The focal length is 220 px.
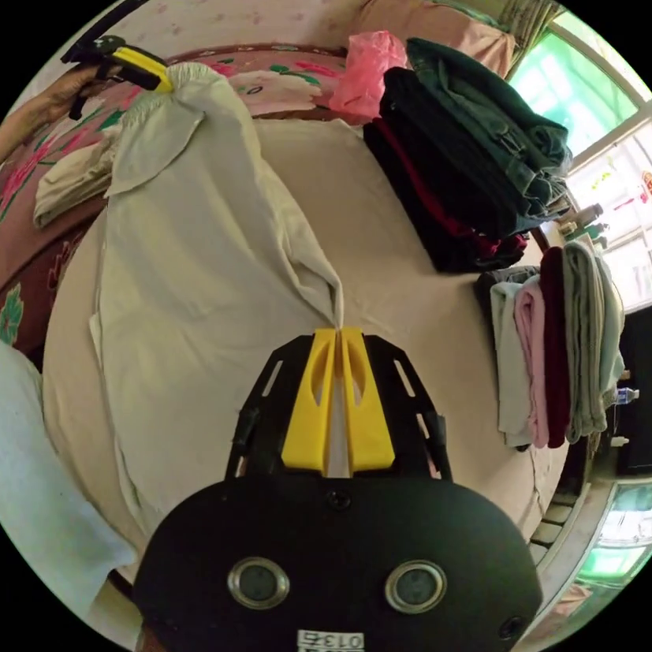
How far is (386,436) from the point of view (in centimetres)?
6.3

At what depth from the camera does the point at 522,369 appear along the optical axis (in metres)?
0.278

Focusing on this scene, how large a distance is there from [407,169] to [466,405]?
15.50 inches

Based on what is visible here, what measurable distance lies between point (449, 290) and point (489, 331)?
112 millimetres

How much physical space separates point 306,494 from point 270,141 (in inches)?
18.16

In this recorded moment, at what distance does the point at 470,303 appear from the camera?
330 millimetres

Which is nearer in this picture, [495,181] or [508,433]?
[495,181]

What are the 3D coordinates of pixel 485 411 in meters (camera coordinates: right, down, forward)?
(0.263, 0.141, 0.291)

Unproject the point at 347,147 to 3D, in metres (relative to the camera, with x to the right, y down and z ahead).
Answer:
(0.037, -0.345, 0.348)

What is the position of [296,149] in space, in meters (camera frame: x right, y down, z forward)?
(-0.054, -0.309, 0.316)

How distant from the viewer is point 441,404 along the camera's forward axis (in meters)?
0.272

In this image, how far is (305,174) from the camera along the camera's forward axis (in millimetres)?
304

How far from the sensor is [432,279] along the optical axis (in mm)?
318

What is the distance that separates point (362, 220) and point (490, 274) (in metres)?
0.234

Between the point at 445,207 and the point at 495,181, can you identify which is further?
the point at 445,207

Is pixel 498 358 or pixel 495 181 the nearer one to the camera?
pixel 495 181

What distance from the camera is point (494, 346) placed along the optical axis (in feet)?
1.066

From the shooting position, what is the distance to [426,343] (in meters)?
0.288

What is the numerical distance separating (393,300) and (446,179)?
204 millimetres

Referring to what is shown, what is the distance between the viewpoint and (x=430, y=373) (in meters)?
0.278

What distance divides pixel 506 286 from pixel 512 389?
0.176 meters
